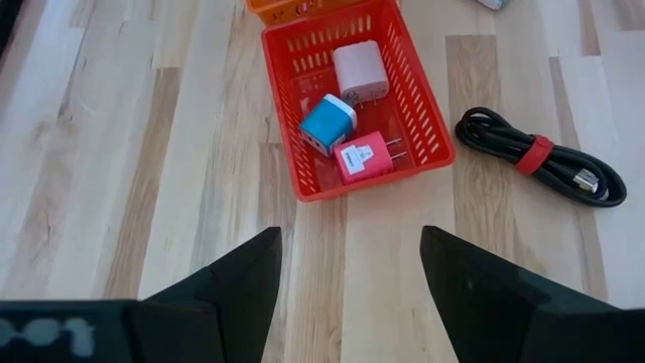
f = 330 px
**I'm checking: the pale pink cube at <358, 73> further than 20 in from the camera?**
Nope.

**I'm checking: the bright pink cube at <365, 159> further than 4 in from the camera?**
Yep.

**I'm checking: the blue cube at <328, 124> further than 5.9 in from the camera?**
Yep.

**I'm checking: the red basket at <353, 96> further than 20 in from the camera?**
Nope.

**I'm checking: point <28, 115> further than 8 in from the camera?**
Yep.

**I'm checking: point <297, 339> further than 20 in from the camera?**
Nope.

